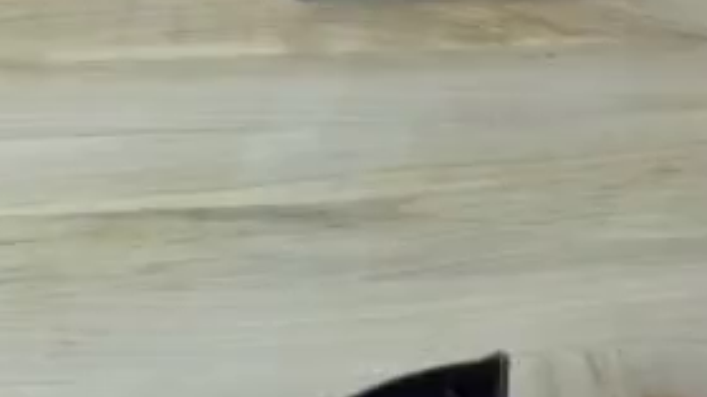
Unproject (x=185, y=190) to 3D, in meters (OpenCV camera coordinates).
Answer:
(-0.089, -0.003, 0.526)

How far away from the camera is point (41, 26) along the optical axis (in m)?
0.576

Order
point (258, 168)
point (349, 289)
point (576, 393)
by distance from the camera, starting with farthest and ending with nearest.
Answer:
1. point (258, 168)
2. point (349, 289)
3. point (576, 393)

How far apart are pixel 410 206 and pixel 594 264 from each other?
0.347 feet

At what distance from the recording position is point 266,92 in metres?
0.545

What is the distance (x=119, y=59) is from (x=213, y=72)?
0.174 ft

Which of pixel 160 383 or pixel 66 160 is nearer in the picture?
pixel 160 383

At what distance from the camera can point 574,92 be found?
526 millimetres

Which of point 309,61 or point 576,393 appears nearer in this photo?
point 576,393

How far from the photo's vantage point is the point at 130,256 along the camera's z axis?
20.24 inches

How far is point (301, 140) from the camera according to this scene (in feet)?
1.743

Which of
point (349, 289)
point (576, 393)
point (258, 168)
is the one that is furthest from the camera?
point (258, 168)

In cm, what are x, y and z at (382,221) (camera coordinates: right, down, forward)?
(1.6, 1.3, 50.7)

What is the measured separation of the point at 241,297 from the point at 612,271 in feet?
0.649

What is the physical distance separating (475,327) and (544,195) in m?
0.084

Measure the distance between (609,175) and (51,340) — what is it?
1.009 feet

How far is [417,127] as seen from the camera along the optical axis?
52.7 cm

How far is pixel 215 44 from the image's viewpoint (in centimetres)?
56.1

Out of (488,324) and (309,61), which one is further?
(309,61)

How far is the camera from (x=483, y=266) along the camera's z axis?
1.609ft

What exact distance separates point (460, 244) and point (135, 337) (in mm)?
176

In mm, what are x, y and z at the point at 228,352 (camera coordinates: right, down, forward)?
(-63, 80, 487)

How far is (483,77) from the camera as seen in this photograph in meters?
0.536
